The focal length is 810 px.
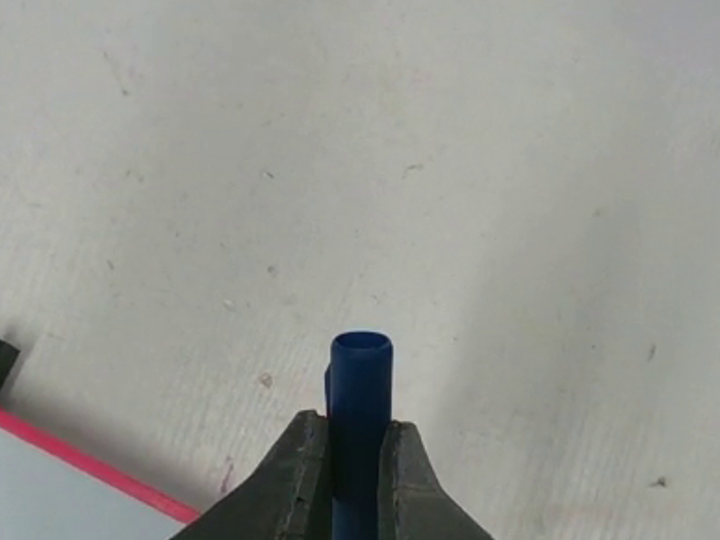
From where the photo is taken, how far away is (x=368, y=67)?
0.333m

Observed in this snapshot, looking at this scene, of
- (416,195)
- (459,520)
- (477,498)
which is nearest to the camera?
(459,520)

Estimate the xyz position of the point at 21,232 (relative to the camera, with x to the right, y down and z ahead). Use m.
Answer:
(-0.135, -0.014, 0.327)

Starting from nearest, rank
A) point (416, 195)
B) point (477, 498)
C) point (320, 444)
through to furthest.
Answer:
point (320, 444), point (477, 498), point (416, 195)

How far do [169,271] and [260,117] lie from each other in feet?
0.235

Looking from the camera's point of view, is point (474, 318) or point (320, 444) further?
point (474, 318)

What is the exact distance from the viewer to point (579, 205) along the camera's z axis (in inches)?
12.52

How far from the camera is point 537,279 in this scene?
0.313 m

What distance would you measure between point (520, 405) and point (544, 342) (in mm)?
26

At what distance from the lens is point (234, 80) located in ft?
1.097

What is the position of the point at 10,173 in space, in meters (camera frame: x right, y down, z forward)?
(-0.140, -0.038, 0.332)

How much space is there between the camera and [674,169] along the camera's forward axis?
31.9cm

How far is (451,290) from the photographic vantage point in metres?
0.314

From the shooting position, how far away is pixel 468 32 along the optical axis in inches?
13.12

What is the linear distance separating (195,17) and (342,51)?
62 millimetres

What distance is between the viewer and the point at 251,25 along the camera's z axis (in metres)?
0.338

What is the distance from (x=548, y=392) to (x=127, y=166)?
189 millimetres

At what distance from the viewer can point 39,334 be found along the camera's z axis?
31.9 cm

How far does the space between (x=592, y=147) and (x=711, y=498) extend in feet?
0.473

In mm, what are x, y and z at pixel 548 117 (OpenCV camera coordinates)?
(76, -60, 325)

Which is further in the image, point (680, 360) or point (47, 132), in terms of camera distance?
point (47, 132)

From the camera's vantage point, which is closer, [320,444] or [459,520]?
[459,520]

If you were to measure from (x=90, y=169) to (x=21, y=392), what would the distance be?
92 mm
